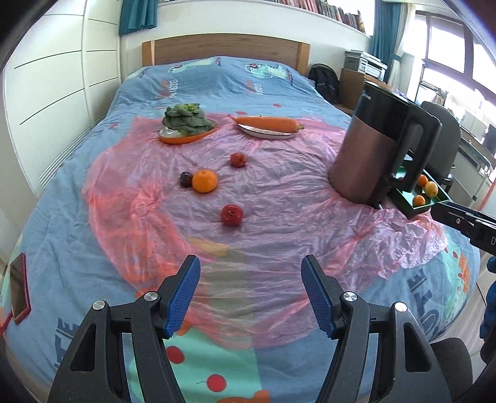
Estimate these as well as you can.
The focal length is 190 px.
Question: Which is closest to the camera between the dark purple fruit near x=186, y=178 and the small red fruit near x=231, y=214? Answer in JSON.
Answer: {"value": "small red fruit"}

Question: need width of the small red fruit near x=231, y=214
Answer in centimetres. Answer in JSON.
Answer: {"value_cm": 3.2}

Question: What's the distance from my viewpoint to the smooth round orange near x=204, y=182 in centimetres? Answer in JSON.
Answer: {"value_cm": 32.1}

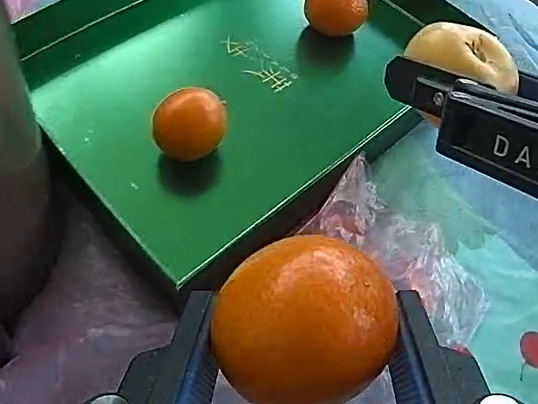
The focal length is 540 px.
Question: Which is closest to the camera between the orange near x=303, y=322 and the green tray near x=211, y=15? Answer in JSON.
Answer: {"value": "orange"}

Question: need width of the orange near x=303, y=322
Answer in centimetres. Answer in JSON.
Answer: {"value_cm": 3.8}

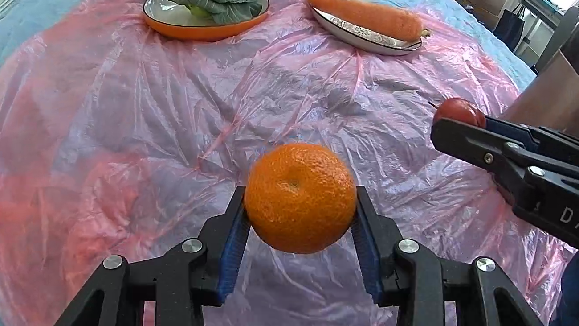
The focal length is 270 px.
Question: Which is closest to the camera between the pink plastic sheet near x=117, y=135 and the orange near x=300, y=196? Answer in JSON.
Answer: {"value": "orange"}

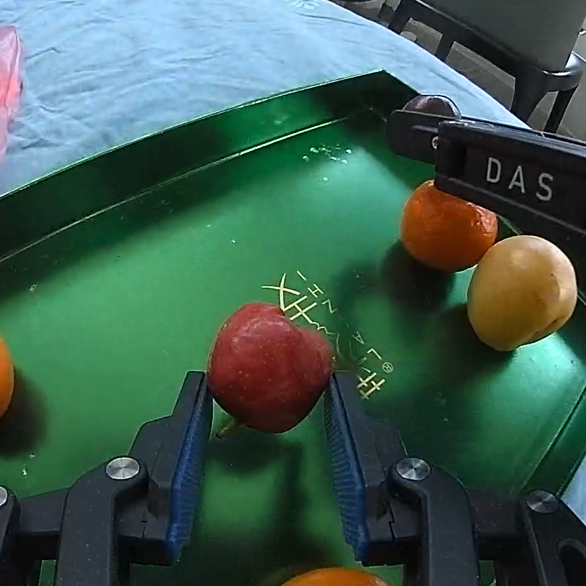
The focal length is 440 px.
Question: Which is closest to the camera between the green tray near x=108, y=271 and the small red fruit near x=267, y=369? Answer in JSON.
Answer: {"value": "small red fruit"}

